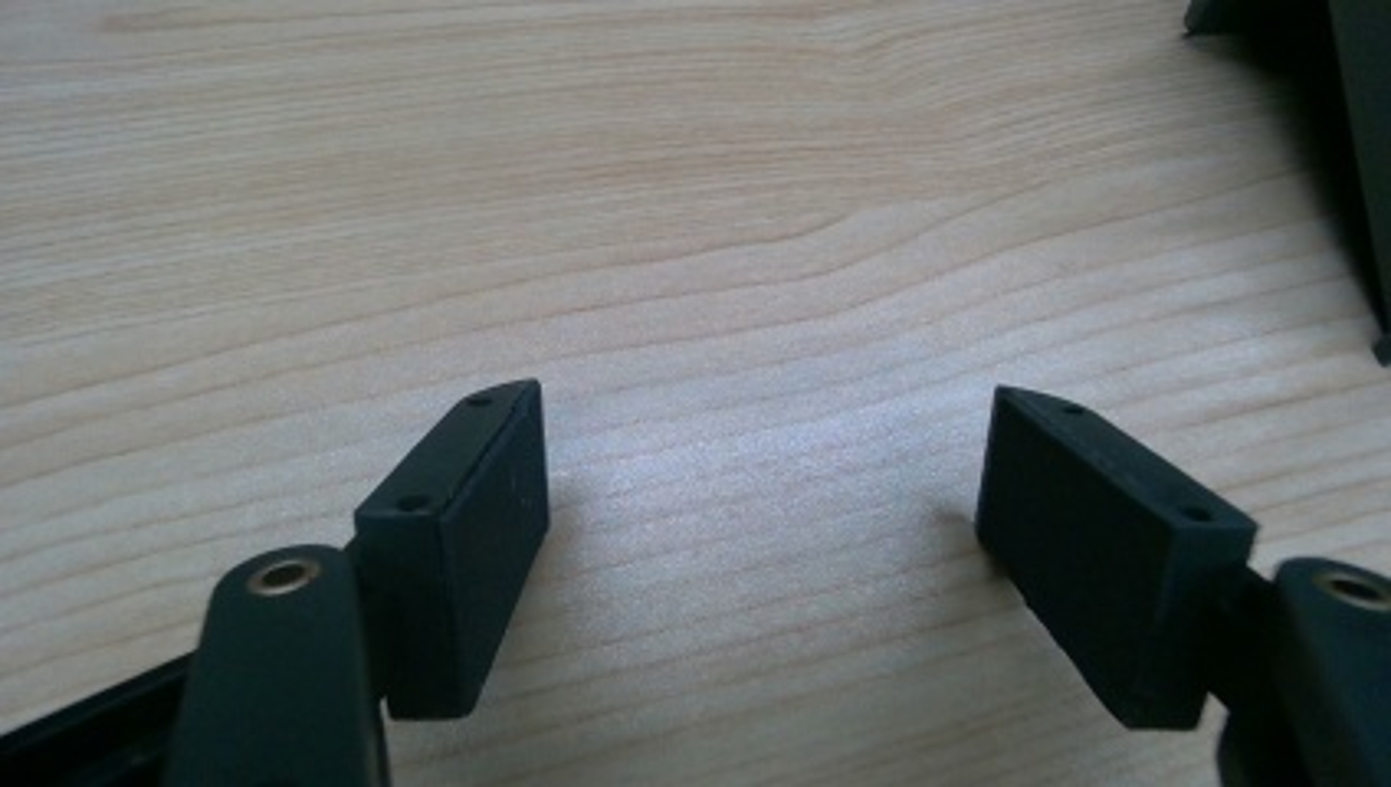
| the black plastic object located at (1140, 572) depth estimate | 0.077 metres |
